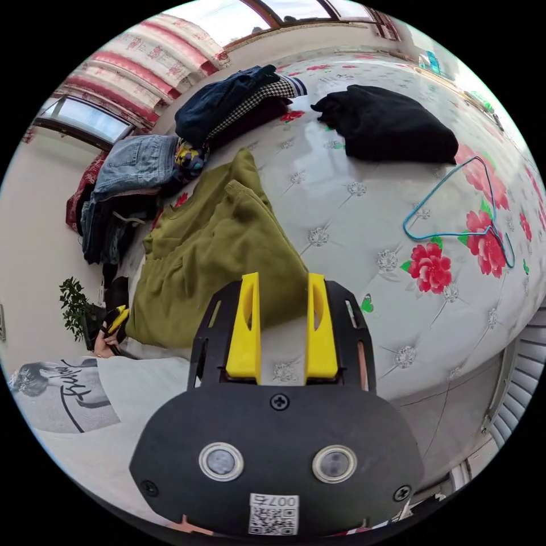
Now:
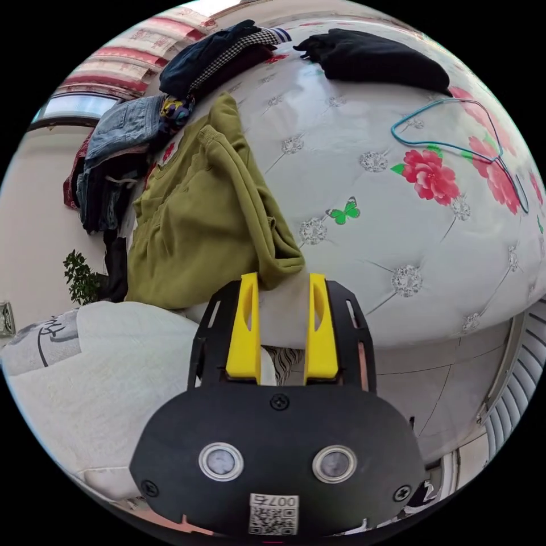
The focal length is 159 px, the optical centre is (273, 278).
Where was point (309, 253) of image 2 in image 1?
hidden
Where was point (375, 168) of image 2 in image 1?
[388, 267]
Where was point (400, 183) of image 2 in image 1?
[406, 281]
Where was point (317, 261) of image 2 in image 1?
hidden
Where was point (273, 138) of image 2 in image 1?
[299, 224]
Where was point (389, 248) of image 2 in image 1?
[393, 335]
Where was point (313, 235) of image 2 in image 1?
hidden
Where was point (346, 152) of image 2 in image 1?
[365, 250]
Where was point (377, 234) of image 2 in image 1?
[385, 324]
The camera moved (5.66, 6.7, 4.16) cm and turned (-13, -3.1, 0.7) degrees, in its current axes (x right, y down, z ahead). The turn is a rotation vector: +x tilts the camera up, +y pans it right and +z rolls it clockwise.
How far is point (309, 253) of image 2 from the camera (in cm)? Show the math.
Match in image 1: hidden, so can't triangulate
Estimated depth ≈ 17.9 cm
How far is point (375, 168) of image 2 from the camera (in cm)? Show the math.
Match in image 1: (388, 267)
Lens distortion: too large to triangulate
Estimated depth ≈ 13.7 cm
